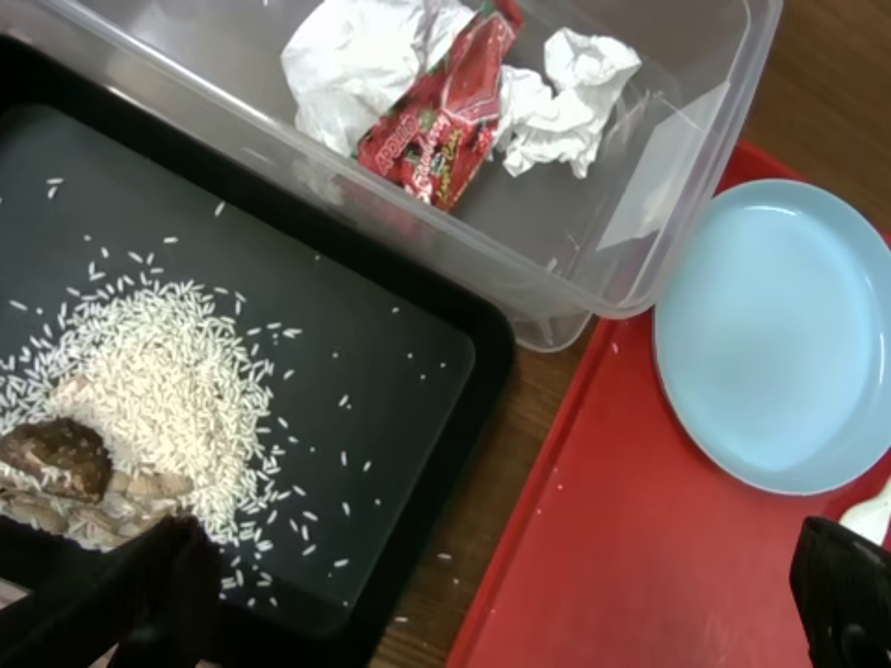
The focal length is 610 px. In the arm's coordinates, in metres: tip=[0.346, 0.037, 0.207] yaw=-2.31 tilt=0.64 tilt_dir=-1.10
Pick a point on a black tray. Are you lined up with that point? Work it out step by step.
Black tray: pixel (375, 353)
Going straight down, the gripper lands at: (393, 456)
Gap right in the picture: about -0.011 m
Gap up in the picture: about 0.051 m
Picture right, in the arm's axes = (cos(yaw), sin(yaw)) = (cos(-2.31), sin(-2.31)) = (-0.674, -0.739)
Picture up, in the arm's axes = (-sin(yaw), cos(yaw)) = (0.739, -0.674)
Move = gap right * picture right + gap up * picture up = -0.011 * (-0.674, -0.739) + 0.051 * (0.739, -0.674) = (0.045, -0.026) m
New position = tip + move = (0.346, 0.037) + (0.045, -0.026) = (0.391, 0.011) m
Distance to move = sqrt(0.045^2 + (-0.026)^2) = 0.052 m
Lined up (within 0.02 m)? 0.052 >= 0.02, so no
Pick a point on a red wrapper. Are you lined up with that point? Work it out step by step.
Red wrapper: pixel (450, 112)
Going straight down, the gripper lands at: (393, 456)
Gap right in the picture: about 0.019 m
Gap up in the picture: about 0.172 m
Picture right, in the arm's axes = (cos(yaw), sin(yaw)) = (cos(-2.31), sin(-2.31)) = (-0.674, -0.739)
Picture up, in the arm's axes = (-sin(yaw), cos(yaw)) = (0.739, -0.674)
Move = gap right * picture right + gap up * picture up = 0.019 * (-0.674, -0.739) + 0.172 * (0.739, -0.674) = (0.114, -0.130) m
New position = tip + move = (0.346, 0.037) + (0.114, -0.130) = (0.460, -0.093) m
Distance to move = sqrt(0.114^2 + (-0.130)^2) = 0.173 m
Lined up (within 0.02 m)? 0.173 >= 0.02, so no
